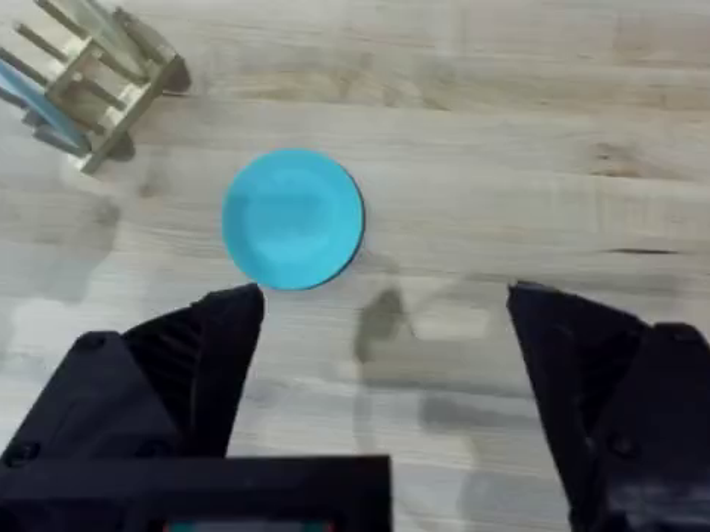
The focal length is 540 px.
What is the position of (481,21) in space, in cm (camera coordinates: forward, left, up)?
(43.7, -10.4, 20.1)

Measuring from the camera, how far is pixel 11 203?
474 millimetres

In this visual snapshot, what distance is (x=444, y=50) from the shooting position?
43.8cm

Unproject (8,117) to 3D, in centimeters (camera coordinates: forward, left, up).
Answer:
(48.1, 29.9, 12.9)

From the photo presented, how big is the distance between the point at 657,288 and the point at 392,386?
0.217 meters

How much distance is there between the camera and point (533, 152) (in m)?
0.423

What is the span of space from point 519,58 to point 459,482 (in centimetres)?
33.9

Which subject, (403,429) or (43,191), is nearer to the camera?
(403,429)

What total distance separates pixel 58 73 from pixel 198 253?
192 millimetres

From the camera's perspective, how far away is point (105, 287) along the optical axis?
0.458 metres

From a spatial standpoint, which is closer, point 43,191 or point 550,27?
point 550,27

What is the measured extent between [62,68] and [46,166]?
0.083m

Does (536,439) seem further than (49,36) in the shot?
No

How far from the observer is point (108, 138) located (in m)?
0.452

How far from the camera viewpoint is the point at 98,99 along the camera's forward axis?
0.470 meters

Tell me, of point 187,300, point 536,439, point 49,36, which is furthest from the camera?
point 49,36

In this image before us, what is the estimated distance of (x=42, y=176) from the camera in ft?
1.550

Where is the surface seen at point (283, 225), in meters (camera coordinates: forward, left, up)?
(0.439, 0.057, 0.033)

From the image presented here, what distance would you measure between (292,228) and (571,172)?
22.6 centimetres

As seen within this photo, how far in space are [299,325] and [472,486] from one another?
18.2 cm

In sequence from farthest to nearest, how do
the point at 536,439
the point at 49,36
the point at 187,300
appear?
the point at 49,36 > the point at 187,300 > the point at 536,439

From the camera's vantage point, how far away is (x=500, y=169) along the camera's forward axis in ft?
1.395

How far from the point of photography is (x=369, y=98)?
0.443 metres
